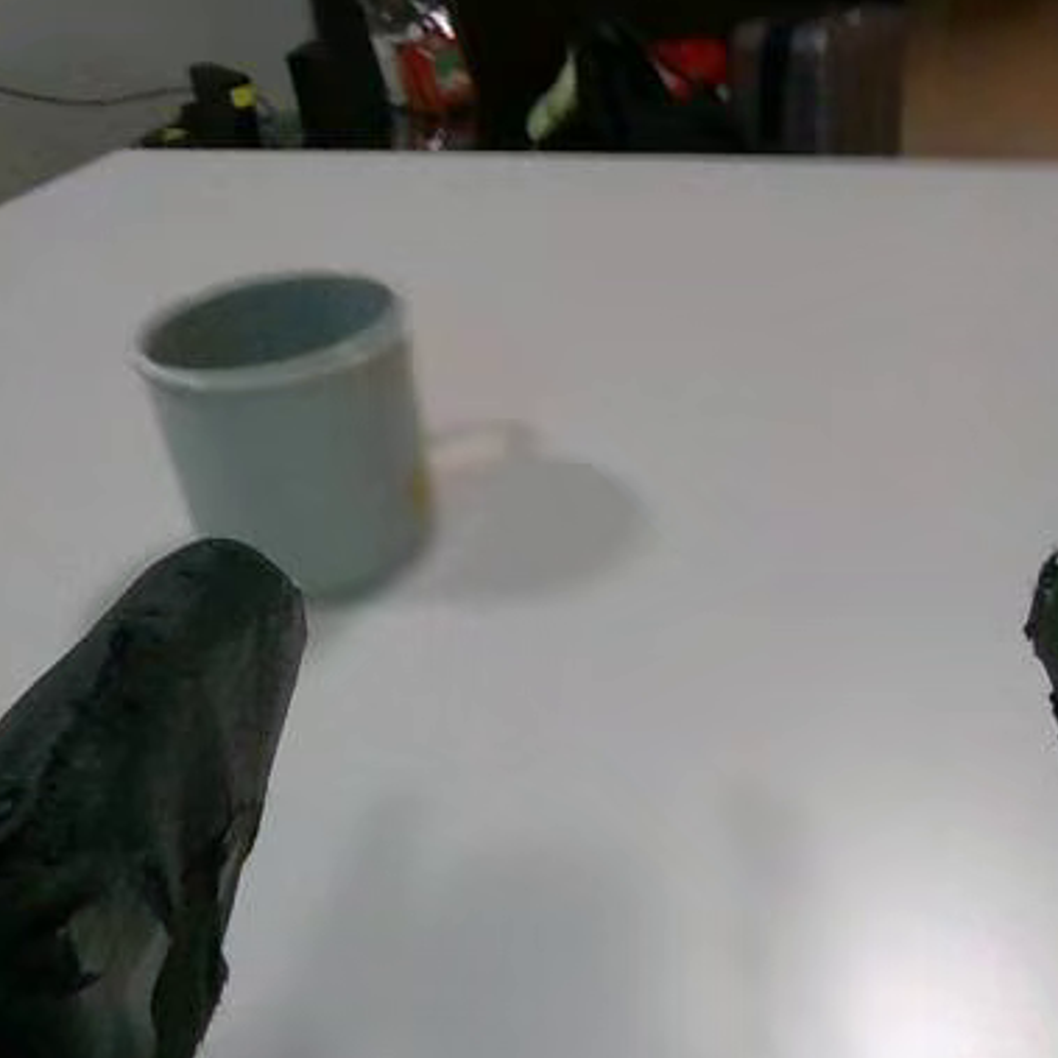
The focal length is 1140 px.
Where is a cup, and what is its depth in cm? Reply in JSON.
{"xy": [288, 425], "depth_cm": 31.9}
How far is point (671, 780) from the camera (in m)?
0.279
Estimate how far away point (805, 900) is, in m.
0.246
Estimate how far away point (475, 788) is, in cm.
28.2
